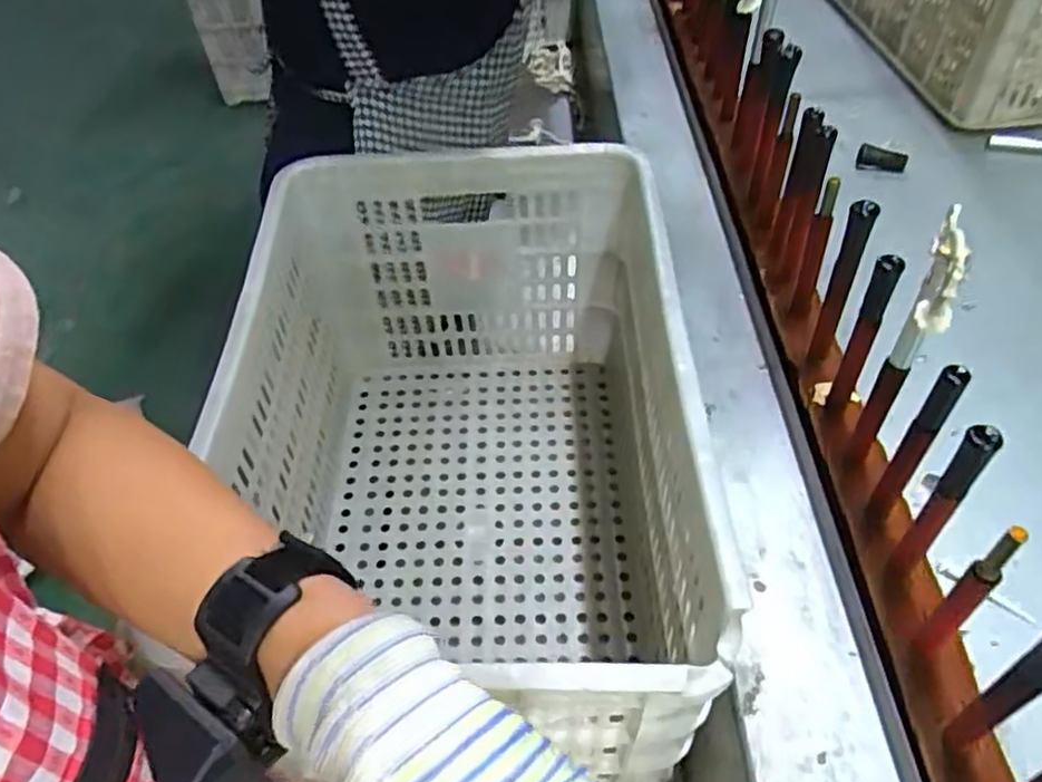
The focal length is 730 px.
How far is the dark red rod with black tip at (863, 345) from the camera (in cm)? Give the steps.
Edge pixels: (894, 254), (827, 416)
Real size ~ 12.9 cm
Apparent size = sqrt((894 - 827)**2 + (416 - 254)**2) = 175 px
Distance from the camera = focal length * real size / apparent size = 730 * 12.9 / 175 = 53.8 cm
